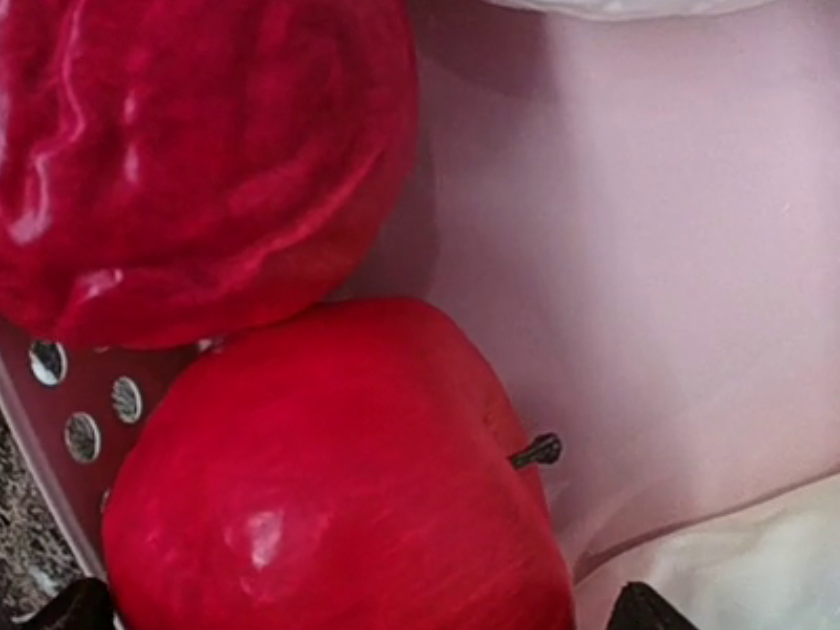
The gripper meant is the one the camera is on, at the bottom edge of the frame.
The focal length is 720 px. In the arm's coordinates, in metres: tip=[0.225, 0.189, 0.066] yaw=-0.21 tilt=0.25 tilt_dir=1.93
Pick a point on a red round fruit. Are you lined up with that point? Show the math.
Red round fruit: at (141, 112)
Going straight down, the gripper lands at: (361, 626)
Offset right in the image: about -0.021 m
Offset up in the image: about 0.071 m
Image right, in the arm's axes = (cos(yaw), sin(yaw)) = (cos(-0.21), sin(-0.21)) = (0.978, -0.208)
Image up, in the arm's axes = (-sin(yaw), cos(yaw)) = (0.208, 0.978)
Move = offset right * image right + offset up * image up = -0.021 * (0.978, -0.208) + 0.071 * (0.208, 0.978) = (-0.006, 0.074) m
Target = tip + move = (0.225, 0.189) + (-0.006, 0.074) = (0.219, 0.263) m
Length of the move = sqrt((-0.006)^2 + 0.074^2) = 0.074 m
Lined up (within 0.02 m)? 0.074 >= 0.02, so no
